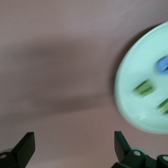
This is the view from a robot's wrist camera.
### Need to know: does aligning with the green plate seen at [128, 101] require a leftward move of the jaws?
no

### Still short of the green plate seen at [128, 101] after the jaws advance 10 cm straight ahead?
no

